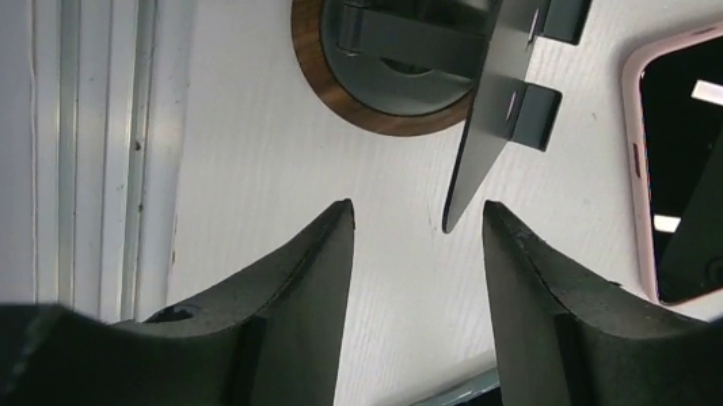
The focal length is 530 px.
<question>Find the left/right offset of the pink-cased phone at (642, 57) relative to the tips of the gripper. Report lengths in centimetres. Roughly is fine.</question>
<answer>right by 10 centimetres</answer>
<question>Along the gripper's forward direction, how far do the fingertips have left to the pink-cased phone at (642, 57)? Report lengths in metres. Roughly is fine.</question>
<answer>~0.10 metres</answer>
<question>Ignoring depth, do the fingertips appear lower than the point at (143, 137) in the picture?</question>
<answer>yes</answer>
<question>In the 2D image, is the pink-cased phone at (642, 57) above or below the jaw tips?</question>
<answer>above</answer>
